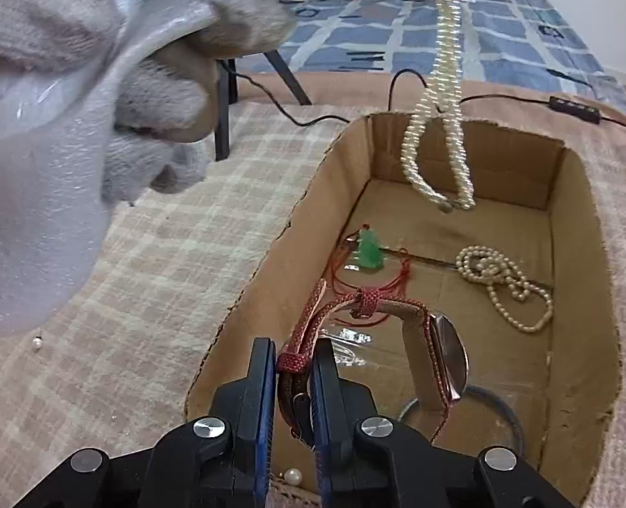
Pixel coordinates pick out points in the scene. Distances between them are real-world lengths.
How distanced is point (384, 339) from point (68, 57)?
208 mm

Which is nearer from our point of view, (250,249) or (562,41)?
(250,249)

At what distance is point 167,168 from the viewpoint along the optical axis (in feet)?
0.365

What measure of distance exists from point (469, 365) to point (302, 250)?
11.8 cm

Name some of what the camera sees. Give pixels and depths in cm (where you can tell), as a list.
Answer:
- loose pearl (293, 477)
- wristwatch (440, 354): 11.9 cm
- checked pink cloth (92, 335): 25.8 cm
- dark ring-shaped bangle (502, 403)
- small pearl string (502, 283)
- cardboard box (576, 231): 21.3 cm

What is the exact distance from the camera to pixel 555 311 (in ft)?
0.708

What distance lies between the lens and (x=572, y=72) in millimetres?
510

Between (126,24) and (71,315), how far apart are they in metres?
0.267

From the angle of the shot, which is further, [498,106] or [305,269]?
[498,106]

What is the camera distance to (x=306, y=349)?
0.113 m

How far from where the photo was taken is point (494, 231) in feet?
0.891

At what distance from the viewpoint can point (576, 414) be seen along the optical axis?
0.148 metres

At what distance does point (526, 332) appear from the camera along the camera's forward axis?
0.703 feet

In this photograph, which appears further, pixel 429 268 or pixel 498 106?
pixel 498 106

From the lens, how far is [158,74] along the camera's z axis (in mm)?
87

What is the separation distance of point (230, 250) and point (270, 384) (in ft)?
0.693

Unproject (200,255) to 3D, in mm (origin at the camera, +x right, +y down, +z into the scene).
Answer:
(-87, 1, 301)

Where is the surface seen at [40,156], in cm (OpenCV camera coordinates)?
(-6.2, -2.2, 7.5)
